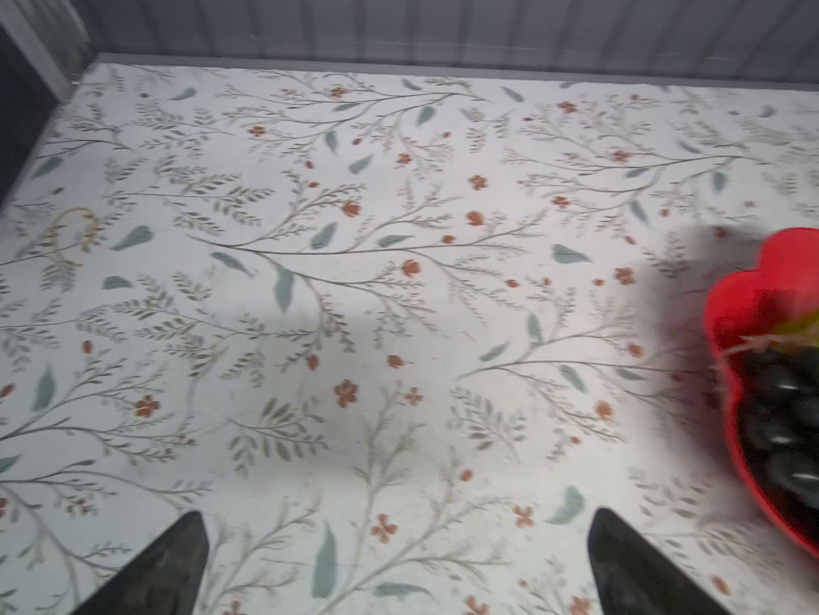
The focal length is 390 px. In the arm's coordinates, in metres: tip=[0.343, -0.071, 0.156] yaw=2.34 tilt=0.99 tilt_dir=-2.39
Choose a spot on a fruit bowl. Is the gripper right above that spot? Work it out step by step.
Fruit bowl: pixel (796, 262)
Spot straight below the gripper: (385, 545)
Error right in the image ≈ 0.284 m
Error up in the image ≈ 0.155 m
Image right, in the arm's axes = (cos(yaw), sin(yaw)) = (cos(2.34), sin(2.34)) = (-0.696, 0.718)
Image up, in the arm's axes = (-sin(yaw), cos(yaw)) = (-0.718, -0.696)
Move = error right × image right + error up × image up = 0.284 × (-0.696, 0.718) + 0.155 × (-0.718, -0.696) = (-0.309, 0.096) m
New position = tip + move = (0.343, -0.071) + (-0.309, 0.096) = (0.034, 0.025) m
Distance to move = √((-0.309)² + 0.096²) = 0.324 m
Lined up (within 0.02 m)? 0.324 ≥ 0.02, so no
